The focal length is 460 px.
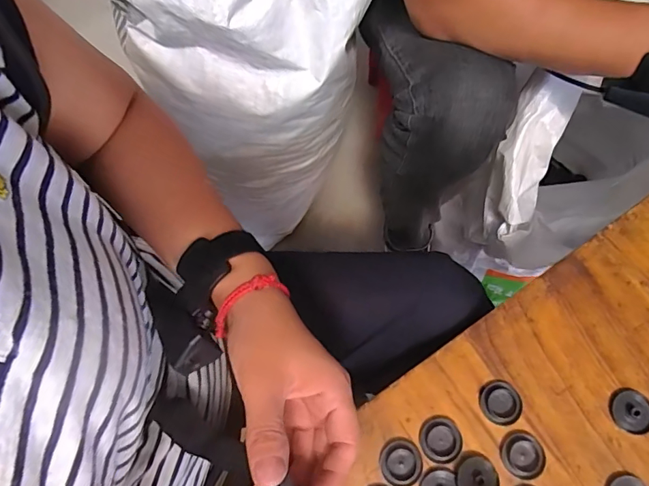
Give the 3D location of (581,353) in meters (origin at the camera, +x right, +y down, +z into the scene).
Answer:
(0.221, 0.095, 0.380)

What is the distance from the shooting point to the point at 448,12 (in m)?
0.441

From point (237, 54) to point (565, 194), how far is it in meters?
0.579

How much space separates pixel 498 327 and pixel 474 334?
2.2cm

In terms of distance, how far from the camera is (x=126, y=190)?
1.117 feet

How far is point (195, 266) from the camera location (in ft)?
1.056

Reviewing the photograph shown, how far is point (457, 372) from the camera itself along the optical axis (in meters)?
0.384

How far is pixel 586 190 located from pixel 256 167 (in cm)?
55.3

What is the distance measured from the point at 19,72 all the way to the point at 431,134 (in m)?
0.342

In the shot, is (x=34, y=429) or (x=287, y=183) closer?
(x=34, y=429)

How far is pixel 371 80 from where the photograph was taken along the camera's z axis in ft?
3.774

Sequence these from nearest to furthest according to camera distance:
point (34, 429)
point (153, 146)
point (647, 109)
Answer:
1. point (34, 429)
2. point (153, 146)
3. point (647, 109)

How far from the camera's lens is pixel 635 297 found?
0.392 metres

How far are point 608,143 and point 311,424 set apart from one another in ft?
2.693

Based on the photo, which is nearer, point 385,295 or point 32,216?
point 32,216

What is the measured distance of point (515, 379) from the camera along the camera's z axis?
377mm

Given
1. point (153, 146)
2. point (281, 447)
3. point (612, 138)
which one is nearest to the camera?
point (281, 447)

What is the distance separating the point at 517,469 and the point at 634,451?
0.097m

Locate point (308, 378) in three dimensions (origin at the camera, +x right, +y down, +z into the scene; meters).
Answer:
(-0.009, 0.081, 0.276)

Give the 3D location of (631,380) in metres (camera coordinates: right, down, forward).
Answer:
(0.258, 0.115, 0.367)

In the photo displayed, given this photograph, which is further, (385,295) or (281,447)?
(385,295)

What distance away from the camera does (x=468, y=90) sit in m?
0.445

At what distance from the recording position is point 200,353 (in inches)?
13.04
